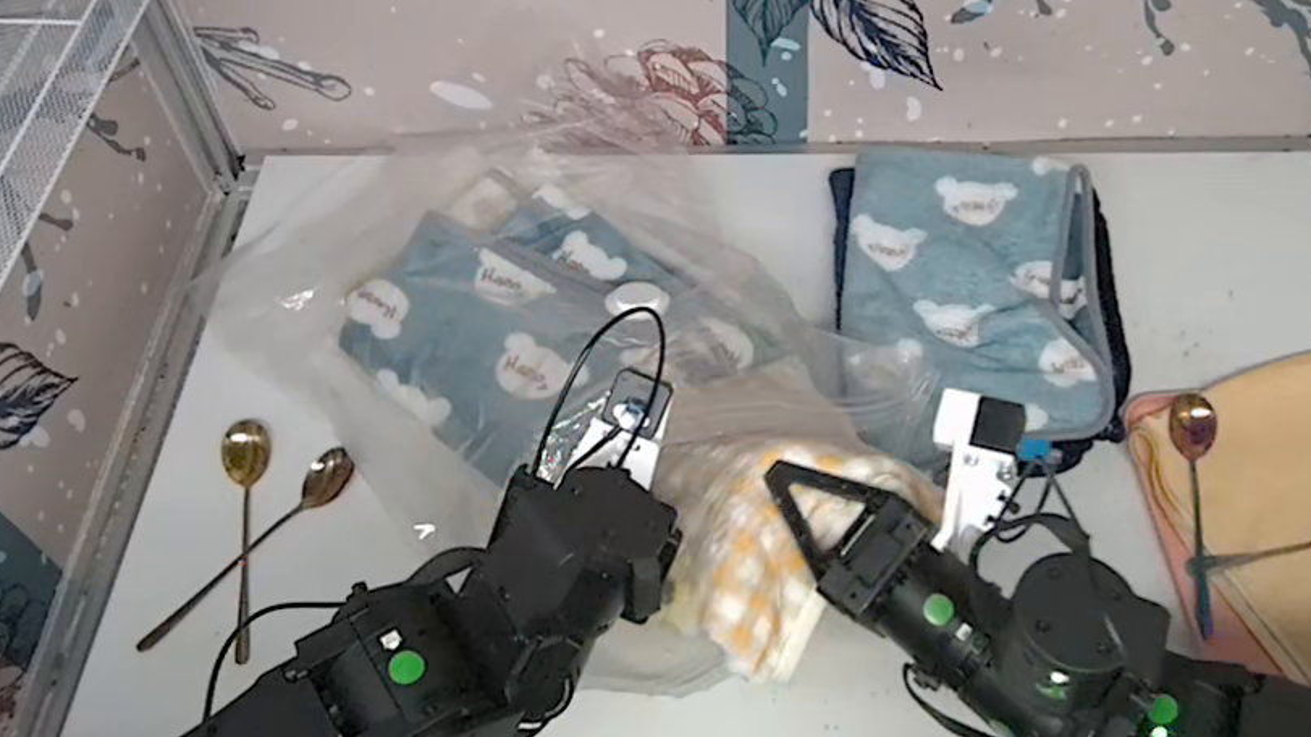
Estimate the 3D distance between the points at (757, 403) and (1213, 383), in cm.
41.2
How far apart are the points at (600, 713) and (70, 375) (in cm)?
55.0
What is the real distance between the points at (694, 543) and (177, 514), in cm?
53.2
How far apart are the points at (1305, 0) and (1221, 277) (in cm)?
29.9
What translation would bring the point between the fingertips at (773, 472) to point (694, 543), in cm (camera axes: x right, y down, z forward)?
-4.6, 4.2, 0.1
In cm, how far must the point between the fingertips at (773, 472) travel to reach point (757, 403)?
26.1
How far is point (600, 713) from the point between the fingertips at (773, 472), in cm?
30.3
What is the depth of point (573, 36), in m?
1.193
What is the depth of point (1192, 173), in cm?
120.8
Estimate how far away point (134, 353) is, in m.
1.136
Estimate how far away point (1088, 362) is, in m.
0.955
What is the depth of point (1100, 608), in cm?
53.1
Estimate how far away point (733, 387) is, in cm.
95.3
